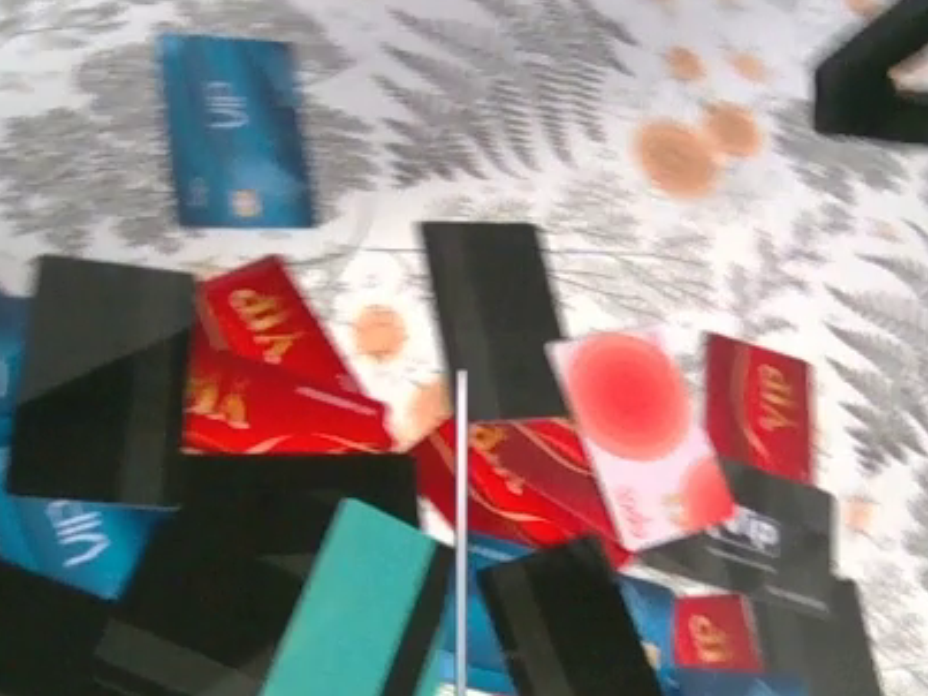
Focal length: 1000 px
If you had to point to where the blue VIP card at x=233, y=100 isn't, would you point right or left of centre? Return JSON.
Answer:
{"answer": "right"}
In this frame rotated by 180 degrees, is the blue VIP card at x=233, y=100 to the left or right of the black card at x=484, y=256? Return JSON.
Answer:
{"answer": "right"}
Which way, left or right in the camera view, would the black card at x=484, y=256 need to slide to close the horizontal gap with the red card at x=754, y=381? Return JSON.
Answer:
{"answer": "right"}
